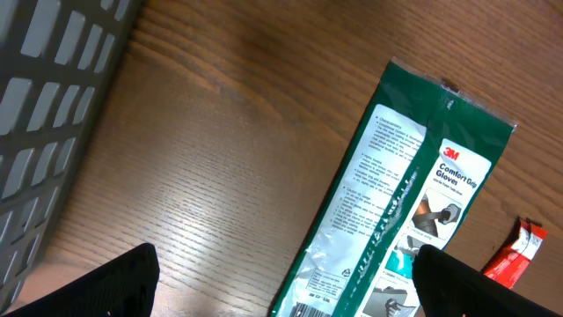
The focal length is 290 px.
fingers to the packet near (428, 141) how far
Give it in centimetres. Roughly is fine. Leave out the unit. 21
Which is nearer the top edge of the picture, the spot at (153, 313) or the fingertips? the fingertips
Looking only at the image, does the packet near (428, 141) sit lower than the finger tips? no
